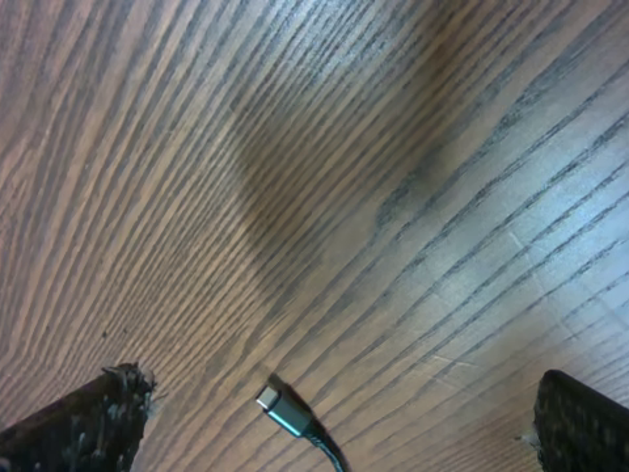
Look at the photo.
In this image, the plug located at (277, 403) is behind point (195, 264) by roughly 0.028 meters.
In this image, point (201, 235) is behind point (439, 58) by roughly 0.043 meters.
In this image, point (224, 395) is behind point (281, 316) by roughly 0.031 meters.
In this image, point (209, 279) is behind point (118, 50) by roughly 0.037 meters.
